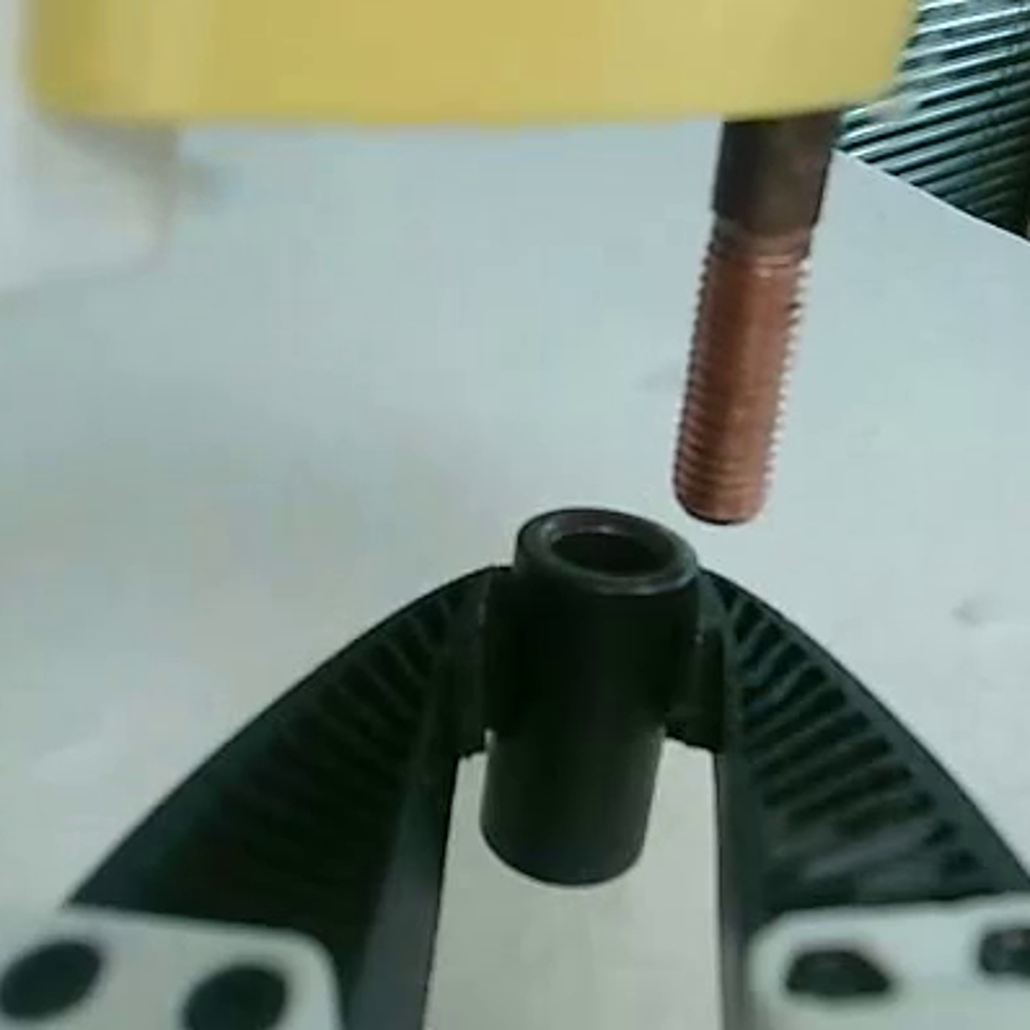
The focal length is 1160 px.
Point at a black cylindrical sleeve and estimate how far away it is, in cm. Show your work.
Location: (591, 736)
Edge pixels: (520, 872), (631, 516)
Apparent size = sqrt((631 - 520)^2 + (872 - 516)^2) = 373 px
Physical size ≈ 4.2 cm
Distance from the camera = focal length * physical size / apparent size = 1160 * 4.2 / 373 = 13.1 cm
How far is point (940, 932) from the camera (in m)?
0.078
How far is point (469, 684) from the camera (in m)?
0.118
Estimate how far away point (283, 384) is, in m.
0.387
